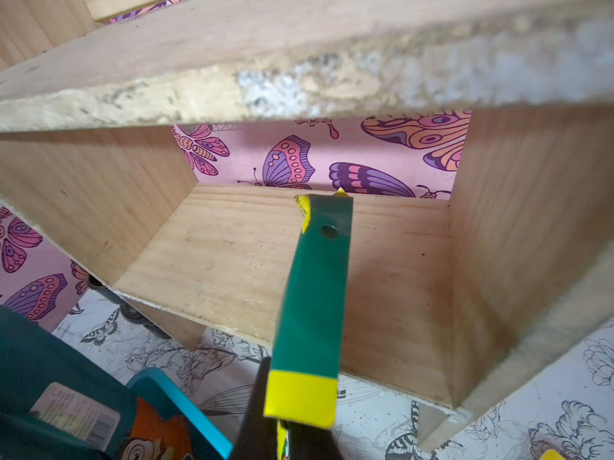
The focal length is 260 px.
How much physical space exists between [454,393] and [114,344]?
0.601 meters

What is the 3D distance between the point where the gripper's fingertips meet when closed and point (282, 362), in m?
0.032

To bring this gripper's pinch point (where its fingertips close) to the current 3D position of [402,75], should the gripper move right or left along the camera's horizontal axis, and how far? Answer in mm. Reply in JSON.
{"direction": "right", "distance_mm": 26}

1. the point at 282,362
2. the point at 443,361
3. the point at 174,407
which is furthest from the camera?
the point at 174,407

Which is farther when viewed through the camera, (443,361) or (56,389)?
(56,389)

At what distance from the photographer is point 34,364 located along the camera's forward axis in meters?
0.236

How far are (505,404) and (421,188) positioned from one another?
0.314 meters

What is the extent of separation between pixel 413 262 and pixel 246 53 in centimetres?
23.9

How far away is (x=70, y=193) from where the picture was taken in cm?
25.6

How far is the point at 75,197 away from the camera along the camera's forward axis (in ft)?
0.855

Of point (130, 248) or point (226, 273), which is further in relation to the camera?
point (130, 248)

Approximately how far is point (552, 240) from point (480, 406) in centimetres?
11.9

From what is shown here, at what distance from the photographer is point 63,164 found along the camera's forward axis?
0.248 m

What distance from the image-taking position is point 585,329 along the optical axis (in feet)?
0.292

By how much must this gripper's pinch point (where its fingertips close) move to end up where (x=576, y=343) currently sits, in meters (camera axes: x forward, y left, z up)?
(0.000, -0.098, 0.013)

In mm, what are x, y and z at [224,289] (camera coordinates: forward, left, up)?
(280, 92, -61)

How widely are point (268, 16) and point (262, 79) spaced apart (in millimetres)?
50

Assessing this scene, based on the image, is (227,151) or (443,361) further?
(227,151)

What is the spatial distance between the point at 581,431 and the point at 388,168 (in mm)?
397

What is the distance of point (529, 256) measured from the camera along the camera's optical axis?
10.7cm

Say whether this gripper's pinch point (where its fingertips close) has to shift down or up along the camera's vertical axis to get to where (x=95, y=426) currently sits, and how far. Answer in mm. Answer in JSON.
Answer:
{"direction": "down", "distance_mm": 140}

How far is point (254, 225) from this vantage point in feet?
1.097

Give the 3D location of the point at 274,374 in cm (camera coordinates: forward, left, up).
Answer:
(6.6, 0.9, -3.4)

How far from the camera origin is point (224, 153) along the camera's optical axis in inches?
21.95

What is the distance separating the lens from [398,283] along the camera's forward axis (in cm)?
24.8

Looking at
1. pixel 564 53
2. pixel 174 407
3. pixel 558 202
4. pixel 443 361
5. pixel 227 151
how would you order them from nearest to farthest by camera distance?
pixel 564 53 < pixel 558 202 < pixel 443 361 < pixel 174 407 < pixel 227 151

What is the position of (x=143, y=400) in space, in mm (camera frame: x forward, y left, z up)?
(325, 215, -208)
